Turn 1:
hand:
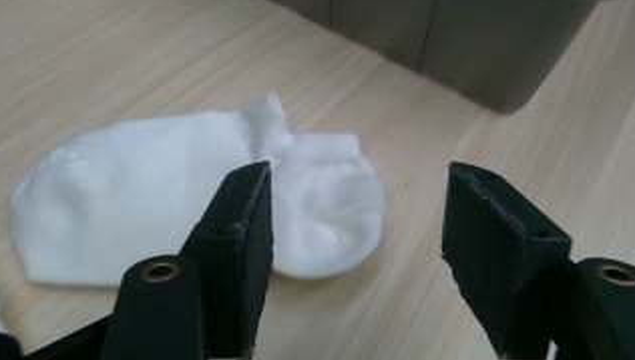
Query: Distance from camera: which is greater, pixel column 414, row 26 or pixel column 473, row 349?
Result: pixel column 414, row 26
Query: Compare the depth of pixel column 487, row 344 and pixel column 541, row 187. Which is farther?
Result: pixel column 541, row 187
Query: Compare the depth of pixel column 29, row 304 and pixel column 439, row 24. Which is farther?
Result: pixel column 439, row 24
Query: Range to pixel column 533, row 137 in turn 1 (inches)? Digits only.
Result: 8.3
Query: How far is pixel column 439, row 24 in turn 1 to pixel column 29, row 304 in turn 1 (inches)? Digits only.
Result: 8.0
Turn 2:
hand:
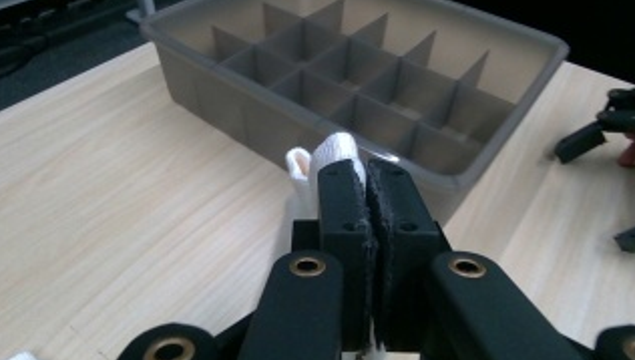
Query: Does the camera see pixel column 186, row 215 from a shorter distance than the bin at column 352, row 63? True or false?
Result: True
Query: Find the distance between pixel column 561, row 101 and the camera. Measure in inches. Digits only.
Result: 17.7
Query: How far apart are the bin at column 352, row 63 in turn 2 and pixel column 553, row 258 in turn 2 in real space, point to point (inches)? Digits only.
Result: 10.0
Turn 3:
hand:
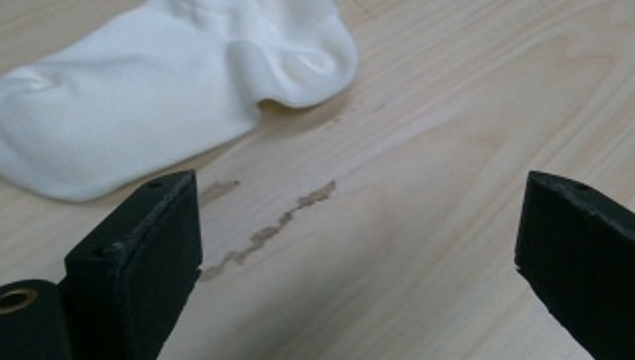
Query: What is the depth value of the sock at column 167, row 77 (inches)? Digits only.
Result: 6.5
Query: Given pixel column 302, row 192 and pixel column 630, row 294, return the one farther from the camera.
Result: pixel column 302, row 192
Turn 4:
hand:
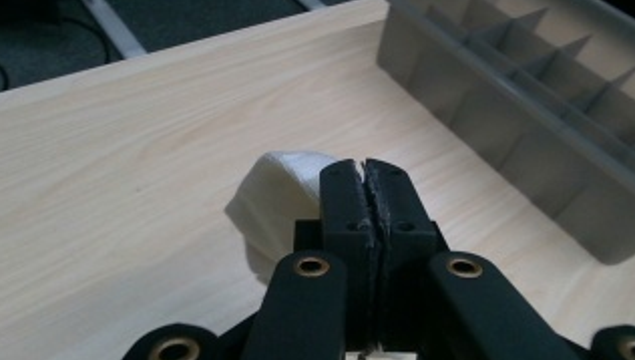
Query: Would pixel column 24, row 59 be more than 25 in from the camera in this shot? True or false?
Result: True
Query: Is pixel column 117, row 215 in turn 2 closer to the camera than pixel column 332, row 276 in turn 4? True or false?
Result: False
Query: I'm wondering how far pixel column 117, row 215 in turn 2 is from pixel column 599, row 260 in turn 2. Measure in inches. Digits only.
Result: 14.0
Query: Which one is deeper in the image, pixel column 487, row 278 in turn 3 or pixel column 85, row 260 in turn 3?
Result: pixel column 487, row 278 in turn 3
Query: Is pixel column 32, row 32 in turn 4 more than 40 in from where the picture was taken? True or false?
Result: True
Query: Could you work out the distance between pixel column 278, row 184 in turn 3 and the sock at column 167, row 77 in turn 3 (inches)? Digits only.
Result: 2.3
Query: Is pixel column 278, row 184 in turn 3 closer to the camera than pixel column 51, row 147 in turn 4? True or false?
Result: True
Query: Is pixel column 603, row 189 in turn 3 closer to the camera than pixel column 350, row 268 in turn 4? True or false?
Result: False
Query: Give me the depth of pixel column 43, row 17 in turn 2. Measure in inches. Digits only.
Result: 70.7
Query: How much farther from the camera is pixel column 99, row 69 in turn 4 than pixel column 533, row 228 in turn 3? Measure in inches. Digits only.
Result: 11.2
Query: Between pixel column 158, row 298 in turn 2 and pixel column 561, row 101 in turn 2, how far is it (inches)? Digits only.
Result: 16.8
